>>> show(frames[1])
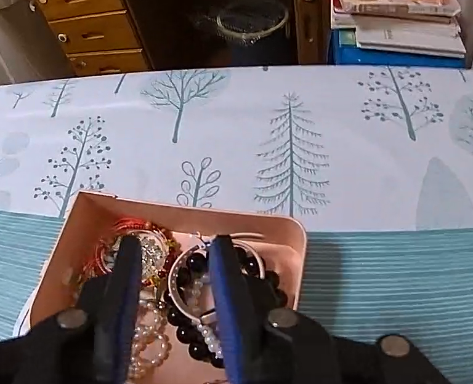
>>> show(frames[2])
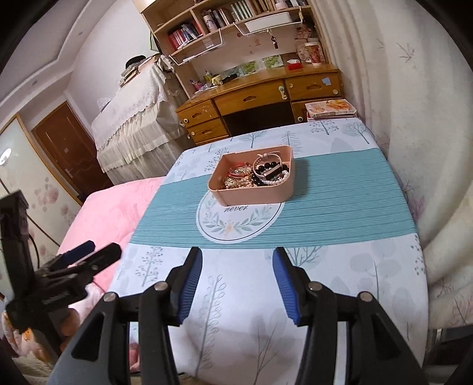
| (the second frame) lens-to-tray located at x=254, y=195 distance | 34.4 centimetres |
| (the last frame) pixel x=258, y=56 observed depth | 116.3 centimetres |
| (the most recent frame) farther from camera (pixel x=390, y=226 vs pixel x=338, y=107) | pixel x=338, y=107 |
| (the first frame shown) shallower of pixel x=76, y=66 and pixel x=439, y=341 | pixel x=439, y=341 |
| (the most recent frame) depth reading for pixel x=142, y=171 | 169.4 centimetres |
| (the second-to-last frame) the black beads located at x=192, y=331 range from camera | 25.0 centimetres |
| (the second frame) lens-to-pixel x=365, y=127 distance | 38.9 centimetres |
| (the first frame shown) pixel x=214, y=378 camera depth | 23.8 centimetres |
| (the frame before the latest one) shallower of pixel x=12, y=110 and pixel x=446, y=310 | pixel x=446, y=310 |
